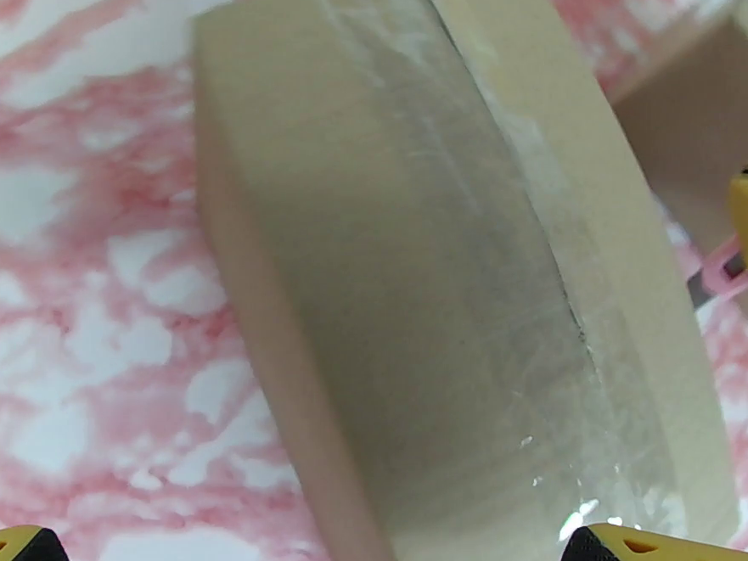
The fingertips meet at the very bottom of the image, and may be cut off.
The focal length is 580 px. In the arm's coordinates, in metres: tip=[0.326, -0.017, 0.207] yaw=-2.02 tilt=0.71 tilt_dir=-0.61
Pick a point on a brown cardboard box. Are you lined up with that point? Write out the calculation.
Brown cardboard box: at (430, 215)
Where the gripper would land if lowered straight down: (227, 459)
Error right in the image: about 0.046 m
Error up in the image: about 0.077 m
Image right, in the arm's axes = (cos(yaw), sin(yaw)) = (cos(-2.02), sin(-2.02)) = (-0.434, -0.901)
Image up, in the arm's axes = (-sin(yaw), cos(yaw)) = (0.901, -0.434)
Move = error right * image right + error up * image up = 0.046 * (-0.434, -0.901) + 0.077 * (0.901, -0.434) = (0.049, -0.075) m
New position = tip + move = (0.326, -0.017) + (0.049, -0.075) = (0.375, -0.092) m
Length of the move = sqrt(0.049^2 + (-0.075)^2) = 0.090 m
Lined up (within 0.02 m)? 0.090 >= 0.02, so no
